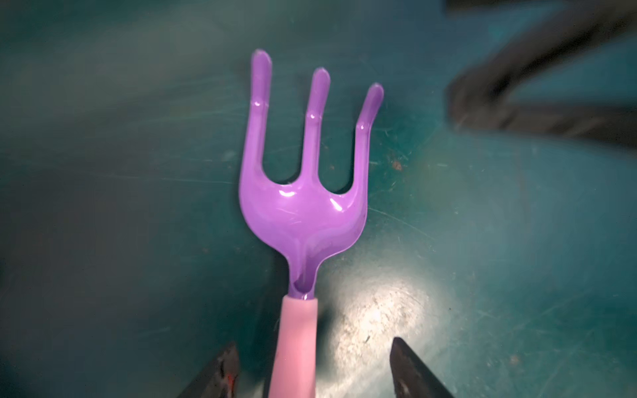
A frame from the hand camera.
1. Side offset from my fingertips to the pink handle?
left 0.9 cm
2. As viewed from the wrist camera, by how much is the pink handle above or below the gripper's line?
down 1.1 cm
